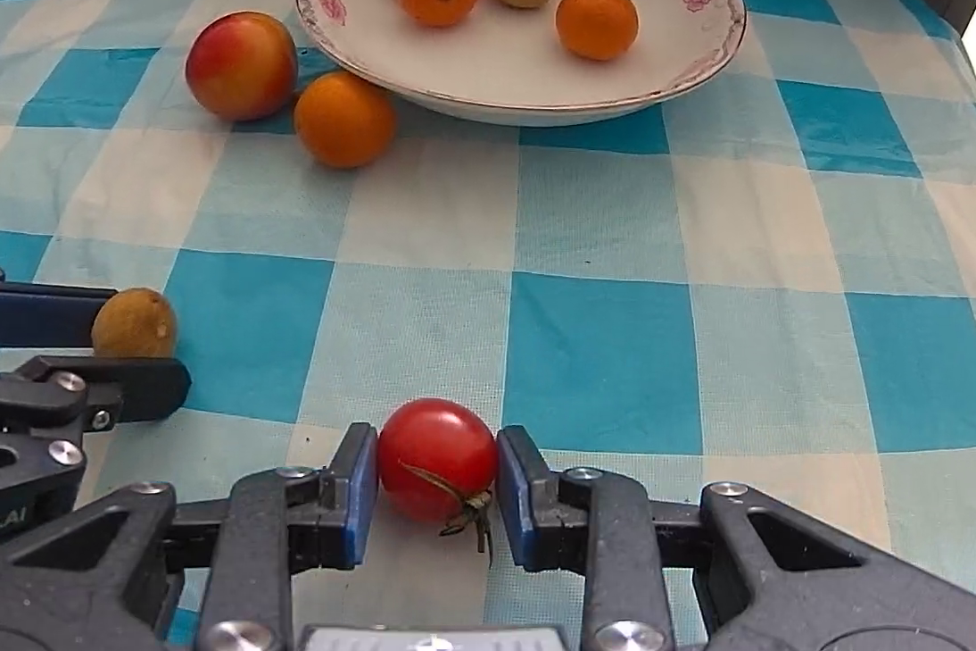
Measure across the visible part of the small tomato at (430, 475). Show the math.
Physical size ≈ 2.7 cm
Edge pixels: (416, 521), (454, 402)
Size in the image = √((454 - 416)² + (521 - 402)²) = 125 px
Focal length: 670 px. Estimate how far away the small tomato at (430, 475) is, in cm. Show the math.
Depth = focal length × physical size / size in the image = 670 × 2.7 / 125 = 14.5 cm
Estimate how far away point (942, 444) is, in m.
0.154
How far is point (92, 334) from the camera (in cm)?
17.1
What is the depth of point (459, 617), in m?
0.145
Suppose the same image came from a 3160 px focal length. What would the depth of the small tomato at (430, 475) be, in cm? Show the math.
Depth = focal length × physical size / size in the image = 3160 × 2.7 / 125 = 68.3 cm
